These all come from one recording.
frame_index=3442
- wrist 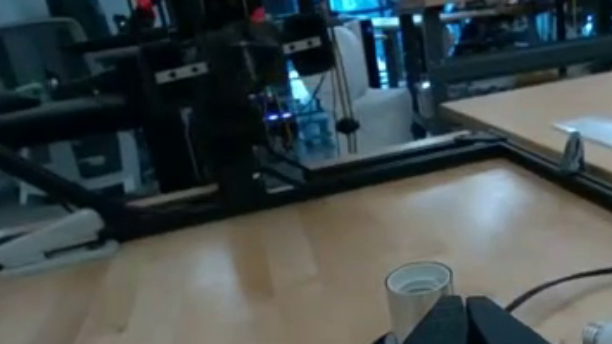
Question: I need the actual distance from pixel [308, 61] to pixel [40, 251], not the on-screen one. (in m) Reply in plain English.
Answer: Somewhere around 0.390 metres.

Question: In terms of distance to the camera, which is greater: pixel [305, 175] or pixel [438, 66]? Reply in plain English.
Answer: Pixel [438, 66], it's more distant.

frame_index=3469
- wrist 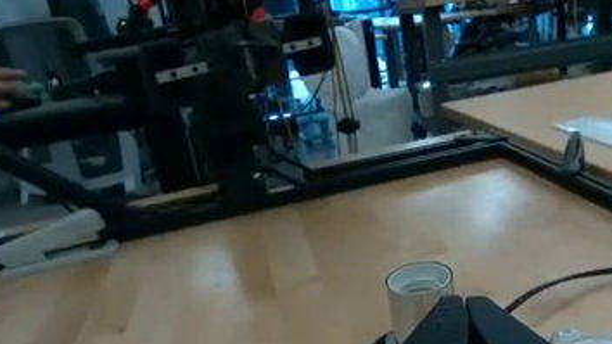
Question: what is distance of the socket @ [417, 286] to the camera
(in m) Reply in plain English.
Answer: Around 0.321 metres.

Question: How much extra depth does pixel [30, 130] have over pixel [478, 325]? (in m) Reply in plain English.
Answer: Just about 1.051 metres.

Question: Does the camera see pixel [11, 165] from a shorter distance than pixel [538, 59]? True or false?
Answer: True

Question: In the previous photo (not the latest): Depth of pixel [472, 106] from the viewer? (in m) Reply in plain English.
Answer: 1.155 metres from the camera.

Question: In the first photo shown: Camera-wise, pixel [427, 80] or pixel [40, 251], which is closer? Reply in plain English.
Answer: Pixel [40, 251] is closer.

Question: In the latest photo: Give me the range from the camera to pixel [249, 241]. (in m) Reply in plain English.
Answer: 0.669 metres from the camera.

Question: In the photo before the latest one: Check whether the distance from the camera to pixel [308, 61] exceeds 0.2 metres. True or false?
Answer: True

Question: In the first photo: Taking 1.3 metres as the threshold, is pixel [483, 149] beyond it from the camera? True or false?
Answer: False

